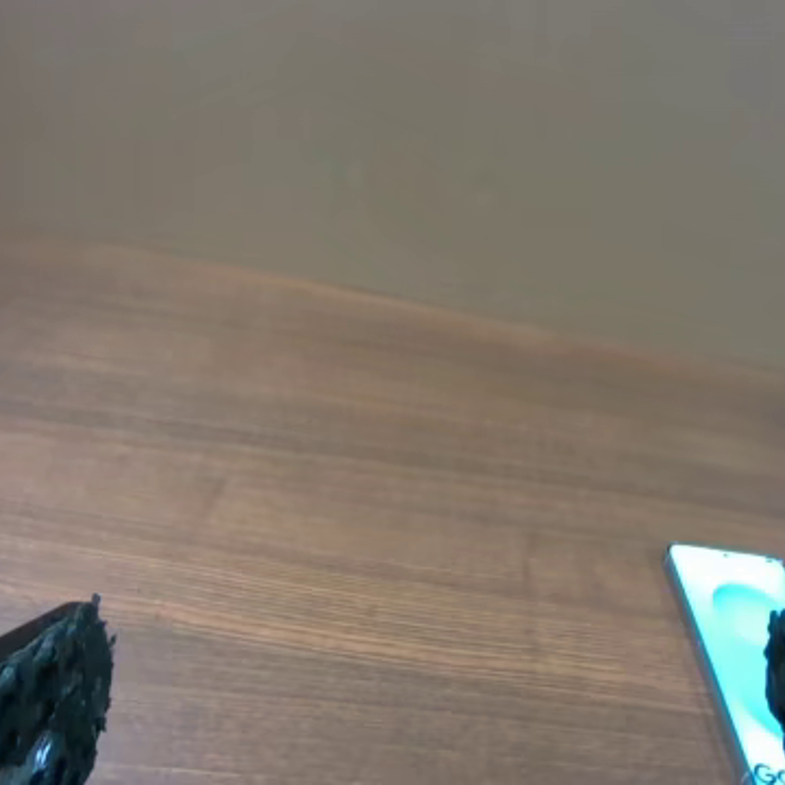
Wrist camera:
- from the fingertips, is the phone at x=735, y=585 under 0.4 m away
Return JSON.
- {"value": true}
